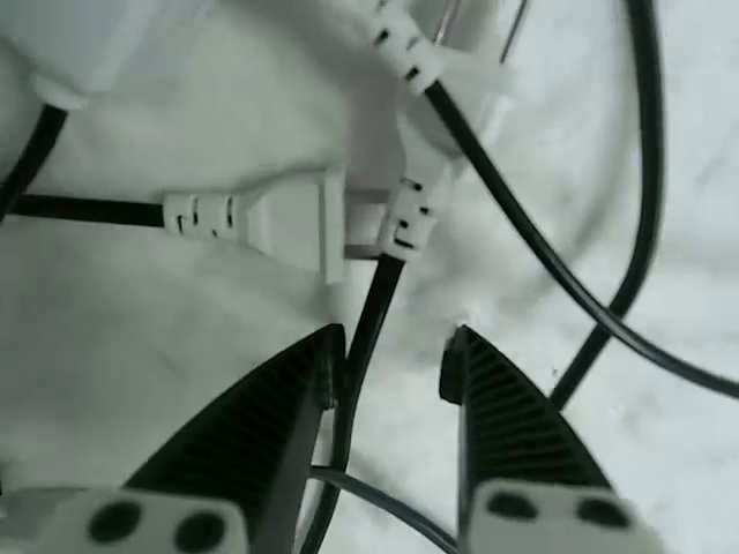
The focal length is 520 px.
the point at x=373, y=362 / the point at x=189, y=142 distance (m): 0.069
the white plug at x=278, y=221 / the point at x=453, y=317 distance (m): 0.049
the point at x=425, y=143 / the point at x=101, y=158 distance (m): 0.072
